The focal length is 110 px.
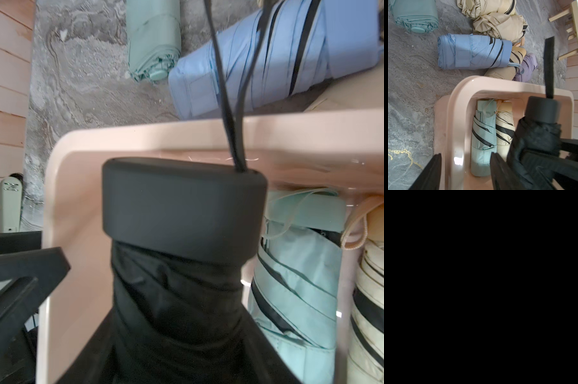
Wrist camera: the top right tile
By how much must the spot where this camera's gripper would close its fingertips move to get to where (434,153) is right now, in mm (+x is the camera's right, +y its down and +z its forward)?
(-84, 58, 108)

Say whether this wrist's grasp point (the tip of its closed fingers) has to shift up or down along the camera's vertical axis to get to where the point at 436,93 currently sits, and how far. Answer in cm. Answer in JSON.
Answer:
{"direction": "up", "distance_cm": 5.6}

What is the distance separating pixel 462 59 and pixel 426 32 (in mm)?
79

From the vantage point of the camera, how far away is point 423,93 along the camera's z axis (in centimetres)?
18.8

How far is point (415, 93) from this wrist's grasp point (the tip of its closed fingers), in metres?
0.150

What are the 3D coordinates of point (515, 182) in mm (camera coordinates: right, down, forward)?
(18, 47, 64)

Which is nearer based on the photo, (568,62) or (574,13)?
(574,13)

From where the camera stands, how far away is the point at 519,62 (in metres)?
0.291

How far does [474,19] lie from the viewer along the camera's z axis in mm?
248

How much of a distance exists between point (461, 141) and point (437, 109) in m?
0.134

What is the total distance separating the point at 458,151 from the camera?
0.275ft

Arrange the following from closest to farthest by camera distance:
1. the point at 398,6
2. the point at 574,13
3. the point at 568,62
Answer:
the point at 398,6 < the point at 574,13 < the point at 568,62

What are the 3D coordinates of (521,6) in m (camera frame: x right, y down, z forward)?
(0.122, -0.278, 0.387)

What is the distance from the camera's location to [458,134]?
0.084 meters

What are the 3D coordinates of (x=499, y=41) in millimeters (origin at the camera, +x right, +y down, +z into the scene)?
(30, -99, 220)

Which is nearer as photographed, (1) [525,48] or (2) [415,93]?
(2) [415,93]

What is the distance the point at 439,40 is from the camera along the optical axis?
0.179m

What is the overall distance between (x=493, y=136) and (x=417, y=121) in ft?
0.477

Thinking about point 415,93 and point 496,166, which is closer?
point 496,166

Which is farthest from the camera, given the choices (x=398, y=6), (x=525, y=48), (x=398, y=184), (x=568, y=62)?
(x=568, y=62)

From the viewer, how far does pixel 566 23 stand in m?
0.655

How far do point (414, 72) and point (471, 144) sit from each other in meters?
0.169

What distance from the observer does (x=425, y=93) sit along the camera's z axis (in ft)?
0.623

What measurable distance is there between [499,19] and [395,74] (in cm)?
22.1

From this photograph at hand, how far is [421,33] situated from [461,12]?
109 millimetres

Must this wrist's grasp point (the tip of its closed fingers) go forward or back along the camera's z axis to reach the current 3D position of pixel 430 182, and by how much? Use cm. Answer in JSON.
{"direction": "back", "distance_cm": 3.2}

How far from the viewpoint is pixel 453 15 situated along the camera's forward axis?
0.228m
